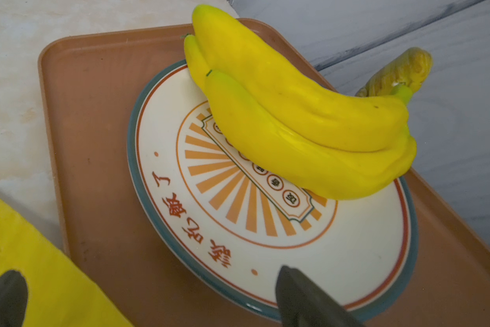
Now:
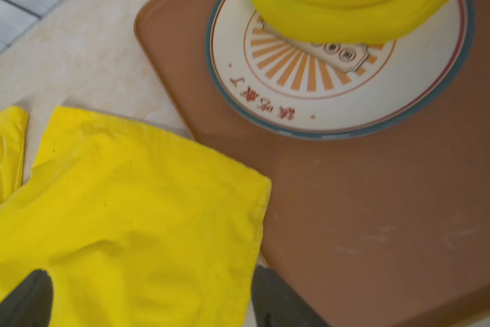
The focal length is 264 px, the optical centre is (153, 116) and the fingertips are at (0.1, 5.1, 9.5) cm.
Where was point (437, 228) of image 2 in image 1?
out of view
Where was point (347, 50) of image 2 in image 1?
[291, 192]
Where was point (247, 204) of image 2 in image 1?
out of view
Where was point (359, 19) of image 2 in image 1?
[327, 160]
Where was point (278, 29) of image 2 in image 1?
[226, 134]
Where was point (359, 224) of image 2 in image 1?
out of view
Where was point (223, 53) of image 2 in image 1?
[149, 137]
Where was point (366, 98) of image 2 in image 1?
[313, 265]
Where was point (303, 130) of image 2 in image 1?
[239, 288]
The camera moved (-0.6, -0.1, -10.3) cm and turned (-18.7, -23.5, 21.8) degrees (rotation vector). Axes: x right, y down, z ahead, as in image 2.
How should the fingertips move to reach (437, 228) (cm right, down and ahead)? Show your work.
Match in image 1: out of view, so can't triangulate
Depth ≈ 17.9 cm
Right of the camera ≈ 19.3 cm
Down from the camera ≈ 7.1 cm
From the fingertips = (right, down, depth) - fingertips = (19.3, 7.1, 17.9) - (0.1, 5.1, 9.5) = (19.2, 2.0, 8.4) cm
Between the fingers? no
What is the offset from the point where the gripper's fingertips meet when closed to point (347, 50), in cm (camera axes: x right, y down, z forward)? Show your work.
Match in image 1: (291, 192)
Lens distortion: small
Corrected for the turn = (291, 192) rotated by (18.7, 23.5, -21.8) degrees = (486, 12)
Disparity in x = 486 - 347 = 139 px
Pixels from centre = 486 - 153 = 333 px
Depth = (focal length × move right - pixels from centre × move ahead) / disparity = (264 × (-0.6) - 333 × (-10.3)) / 139 = (-158.4 - (-3429.9)) / 139 = 3271.5 / 139 = 23.5 cm
Right of the camera ≈ 17.2 cm
Down from the camera ≈ -5.5 cm
From the fingertips = (right, down, depth) - fingertips = (17.2, -5.5, 23.5) - (0.1, 5.1, 9.5) = (17.1, -10.6, 14.0) cm
Between the fingers? no
